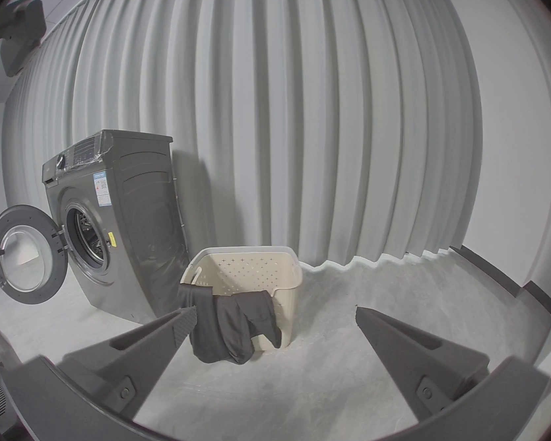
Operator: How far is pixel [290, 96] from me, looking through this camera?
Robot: I'd estimate 76.5 centimeters.
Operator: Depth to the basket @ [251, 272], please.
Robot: Looks like 72.6 centimeters.
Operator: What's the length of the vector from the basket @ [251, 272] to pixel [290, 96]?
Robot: Best guess: 88.4 centimeters.
